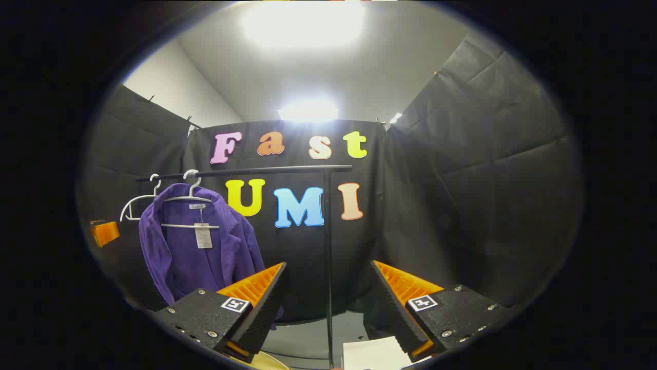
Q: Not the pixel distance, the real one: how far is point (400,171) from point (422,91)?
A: 61.7 cm
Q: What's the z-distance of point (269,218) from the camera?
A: 109.3 cm
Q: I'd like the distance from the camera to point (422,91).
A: 64.6 cm
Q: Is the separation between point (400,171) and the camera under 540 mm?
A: No
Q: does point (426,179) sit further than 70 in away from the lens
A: No
